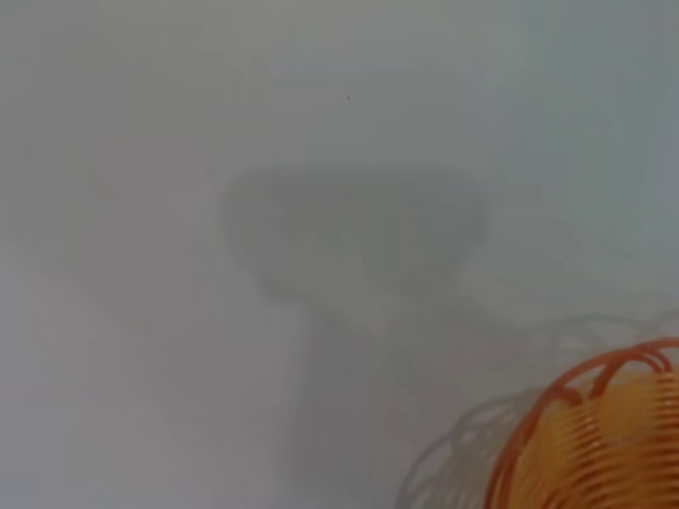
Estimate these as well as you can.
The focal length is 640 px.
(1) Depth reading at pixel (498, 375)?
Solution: approx. 23.6cm
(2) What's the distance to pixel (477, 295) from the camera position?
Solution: approx. 24.9cm
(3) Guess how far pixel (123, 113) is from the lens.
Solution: approx. 28.5cm
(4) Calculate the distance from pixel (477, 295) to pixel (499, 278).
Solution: approx. 1.1cm
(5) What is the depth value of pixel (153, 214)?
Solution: approx. 26.4cm
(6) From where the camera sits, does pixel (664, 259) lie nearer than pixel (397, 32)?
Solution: yep
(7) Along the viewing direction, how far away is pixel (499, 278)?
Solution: approx. 25.2cm
